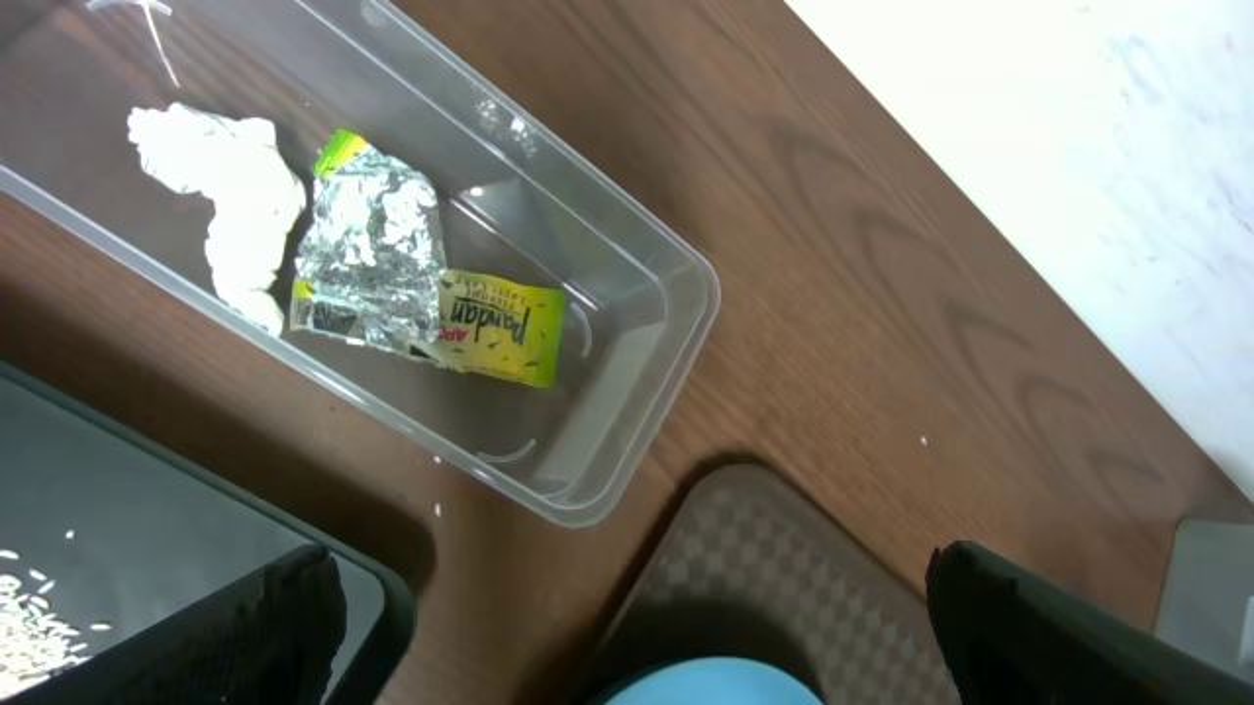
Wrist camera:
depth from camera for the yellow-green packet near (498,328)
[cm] 33.1 centimeters
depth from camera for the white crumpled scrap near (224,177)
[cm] 27.5 centimeters
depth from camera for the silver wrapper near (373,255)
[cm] 29.8 centimeters
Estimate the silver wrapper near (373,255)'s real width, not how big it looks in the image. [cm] 6.2 centimeters
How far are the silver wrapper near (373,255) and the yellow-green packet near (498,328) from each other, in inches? 2.8 inches
